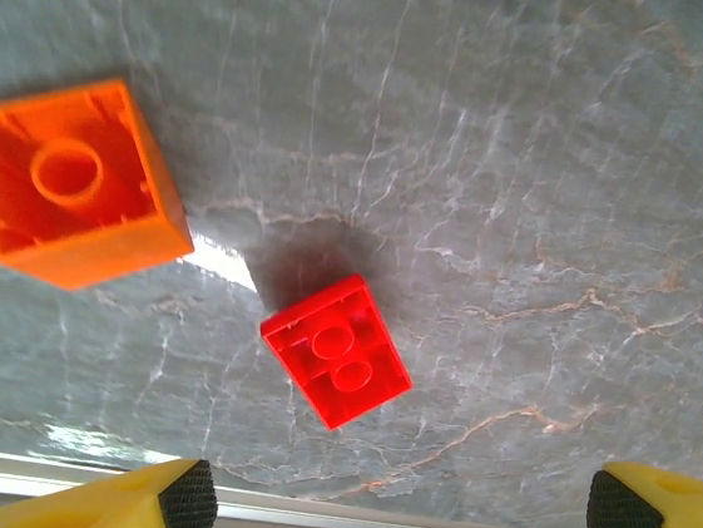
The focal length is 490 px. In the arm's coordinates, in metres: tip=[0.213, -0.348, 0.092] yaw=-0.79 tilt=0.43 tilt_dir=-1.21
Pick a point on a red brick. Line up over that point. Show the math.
Red brick: pixel (335, 353)
Where the gripper would land: (318, 311)
Error right in the picture ≈ 0.002 m
Error up in the picture ≈ -0.015 m
Picture right, in the arm's axes = (cos(yaw), sin(yaw)) = (cos(-0.79), sin(-0.79)) = (0.704, -0.710)
Picture up, in the arm's axes = (-sin(yaw), cos(yaw)) = (0.710, 0.704)
Move = error right × picture right + error up × picture up = 0.002 × (0.704, -0.710) + (-0.015) × (0.710, 0.704) = (-0.009, -0.012) m
Target = tip + move = (0.213, -0.348) + (-0.009, -0.012) = (0.204, -0.360) m
Length of the move = √((-0.009)² + (-0.012)²) = 0.015 m
Lined up already (within 0.02 m)? 0.015 < 0.02, so yes
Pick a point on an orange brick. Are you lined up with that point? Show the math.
Orange brick: pixel (82, 182)
Where the gripper would land: (318, 311)
Error right in the picture ≈ -0.046 m
Error up in the picture ≈ 0.044 m
Picture right, in the arm's axes = (cos(yaw), sin(yaw)) = (cos(-0.79), sin(-0.79)) = (0.704, -0.710)
Picture up, in the arm's axes = (-sin(yaw), cos(yaw)) = (0.710, 0.704)
Move = error right × picture right + error up × picture up = -0.046 × (0.704, -0.710) + 0.044 × (0.710, 0.704) = (-0.001, 0.064) m
Target = tip + move = (0.213, -0.348) + (-0.001, 0.064) = (0.212, -0.284) m
Length of the move = √((-0.001)² + 0.064²) = 0.064 m
Lined up (within 0.02 m)? 0.064 ≥ 0.02, so no
